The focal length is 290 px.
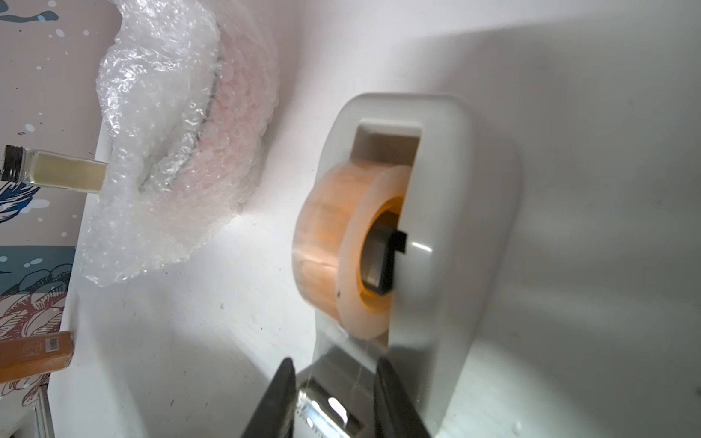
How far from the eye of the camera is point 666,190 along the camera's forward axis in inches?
3.43

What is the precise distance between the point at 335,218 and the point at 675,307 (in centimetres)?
9.6

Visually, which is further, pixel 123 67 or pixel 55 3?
pixel 55 3

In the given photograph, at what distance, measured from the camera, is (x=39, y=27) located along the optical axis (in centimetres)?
42.6

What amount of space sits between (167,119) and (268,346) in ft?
0.429

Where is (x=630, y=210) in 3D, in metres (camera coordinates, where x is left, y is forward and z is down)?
(-0.083, 0.091, -0.002)

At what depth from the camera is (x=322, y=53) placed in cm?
17.0

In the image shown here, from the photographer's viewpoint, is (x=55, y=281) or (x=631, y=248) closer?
(x=631, y=248)

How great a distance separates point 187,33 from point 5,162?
37.7 centimetres

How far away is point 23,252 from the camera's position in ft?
1.577

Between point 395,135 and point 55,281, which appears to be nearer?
point 395,135

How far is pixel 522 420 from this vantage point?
10.4 centimetres

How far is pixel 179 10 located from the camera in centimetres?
12.9

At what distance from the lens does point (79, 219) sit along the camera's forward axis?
1.733ft

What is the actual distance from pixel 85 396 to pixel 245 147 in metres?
0.450

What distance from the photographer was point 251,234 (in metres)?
0.194

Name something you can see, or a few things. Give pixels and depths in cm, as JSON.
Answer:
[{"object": "grey tape dispenser", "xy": [437, 221], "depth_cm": 7.7}]

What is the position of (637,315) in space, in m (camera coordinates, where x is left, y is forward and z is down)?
(-0.082, 0.089, 0.026)
